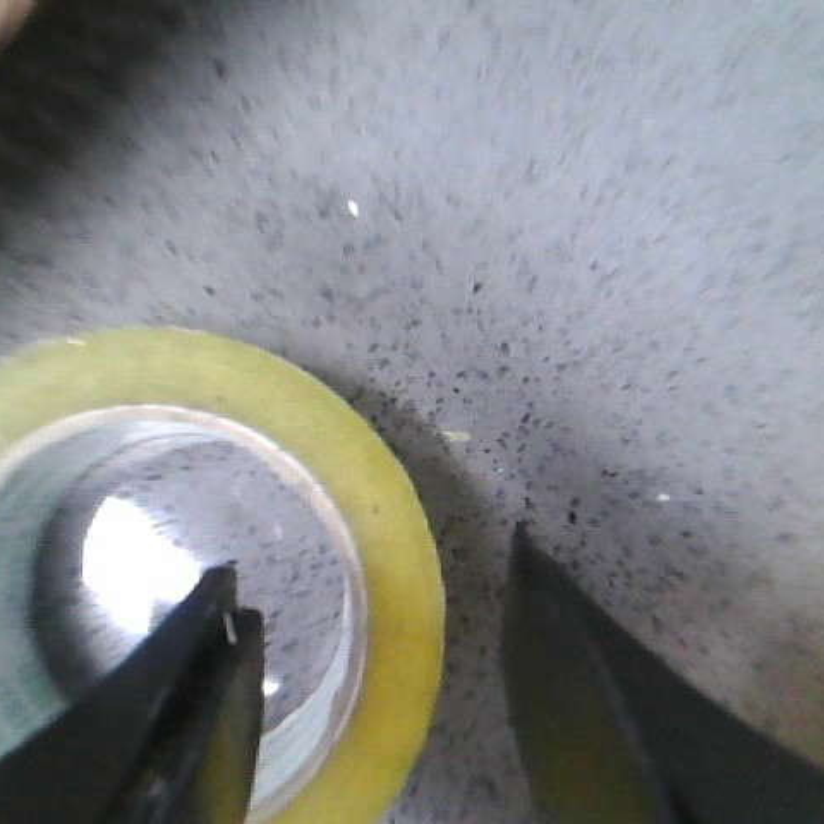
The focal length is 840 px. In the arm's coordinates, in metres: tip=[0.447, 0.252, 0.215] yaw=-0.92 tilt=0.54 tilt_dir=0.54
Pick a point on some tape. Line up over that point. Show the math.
Tape: at (151, 373)
Spot straight below the gripper: (368, 605)
Gap right in the image ≈ -0.039 m
Gap up in the image ≈ 0.042 m
Image right, in the arm's axes = (cos(yaw), sin(yaw)) = (cos(-0.92), sin(-0.92)) = (0.606, -0.796)
Image up, in the arm's axes = (-sin(yaw), cos(yaw)) = (0.796, 0.606)
Move = gap right · image right + gap up · image up = -0.039 · (0.606, -0.796) + 0.042 · (0.796, 0.606) = (0.010, 0.056) m
Target = tip + move = (0.447, 0.252) + (0.010, 0.056) = (0.457, 0.308) m
Length of the move = √(0.010² + 0.056²) = 0.057 m
Lined up before moving (within 0.02 m)? 0.057 ≥ 0.02, so no
